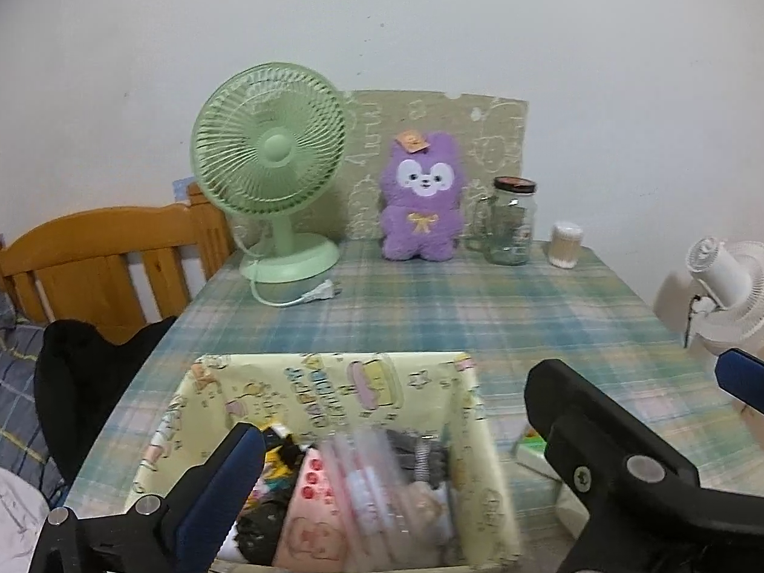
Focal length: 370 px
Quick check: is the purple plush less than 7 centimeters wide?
no
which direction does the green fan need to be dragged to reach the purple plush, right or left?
right
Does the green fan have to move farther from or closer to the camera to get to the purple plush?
farther
